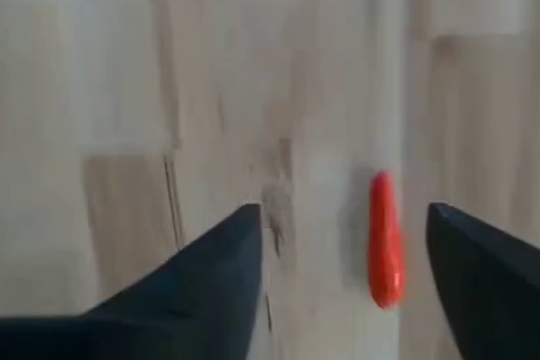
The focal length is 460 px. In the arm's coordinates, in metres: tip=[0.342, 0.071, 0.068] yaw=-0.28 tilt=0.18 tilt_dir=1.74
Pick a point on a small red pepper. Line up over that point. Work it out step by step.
Small red pepper: at (383, 240)
Spot straight below the gripper: (352, 155)
Error right in the image ≈ 0.014 m
Error up in the image ≈ -0.034 m
Image right, in the arm's axes = (cos(yaw), sin(yaw)) = (cos(-0.28), sin(-0.28)) = (0.961, -0.276)
Image up, in the arm's axes = (-sin(yaw), cos(yaw)) = (0.276, 0.961)
Move = error right * image right + error up * image up = 0.014 * (0.961, -0.276) + (-0.034) * (0.276, 0.961) = (0.004, -0.037) m
New position = tip + move = (0.342, 0.071) + (0.004, -0.037) = (0.346, 0.034) m
Length of the move = sqrt(0.004^2 + (-0.037)^2) = 0.037 m
Already lined up (within 0.02 m)? 0.037 >= 0.02, so no
